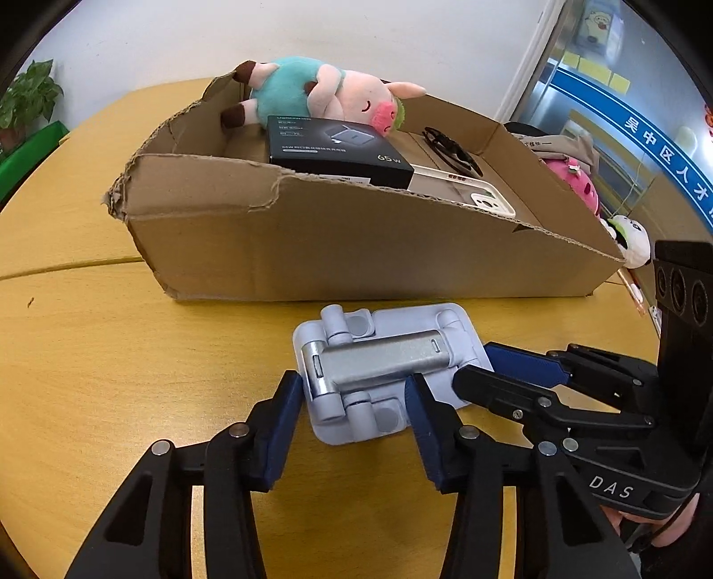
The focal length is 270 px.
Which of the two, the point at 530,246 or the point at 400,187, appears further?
the point at 400,187

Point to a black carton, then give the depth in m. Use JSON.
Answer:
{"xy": [339, 152], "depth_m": 0.161}

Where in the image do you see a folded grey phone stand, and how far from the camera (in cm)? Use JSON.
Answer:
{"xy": [388, 365], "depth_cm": 12.1}

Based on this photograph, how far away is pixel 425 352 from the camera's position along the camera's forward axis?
12.8 centimetres

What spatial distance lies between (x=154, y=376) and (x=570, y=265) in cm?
28.2

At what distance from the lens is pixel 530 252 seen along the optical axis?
0.444 feet

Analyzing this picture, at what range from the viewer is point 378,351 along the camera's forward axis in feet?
0.404

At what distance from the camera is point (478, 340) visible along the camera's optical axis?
0.487 feet

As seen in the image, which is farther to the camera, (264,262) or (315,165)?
(315,165)

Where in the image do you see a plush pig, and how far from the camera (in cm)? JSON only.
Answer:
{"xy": [321, 94], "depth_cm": 20.3}

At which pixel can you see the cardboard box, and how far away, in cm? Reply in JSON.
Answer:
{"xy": [357, 241], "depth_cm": 10.6}

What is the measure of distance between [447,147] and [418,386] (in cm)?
37.8

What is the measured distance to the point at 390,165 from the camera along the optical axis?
0.169m

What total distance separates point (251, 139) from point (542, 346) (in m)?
0.346

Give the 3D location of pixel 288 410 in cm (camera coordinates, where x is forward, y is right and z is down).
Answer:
(9.2, -2.3, 3.8)

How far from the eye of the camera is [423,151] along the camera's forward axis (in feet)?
1.116

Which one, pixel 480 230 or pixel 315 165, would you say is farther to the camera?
pixel 315 165

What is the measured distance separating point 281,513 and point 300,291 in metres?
0.108

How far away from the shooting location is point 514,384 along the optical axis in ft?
0.341

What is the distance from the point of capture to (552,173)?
291 millimetres

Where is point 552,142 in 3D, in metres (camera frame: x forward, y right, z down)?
(0.451, 0.498, -0.408)
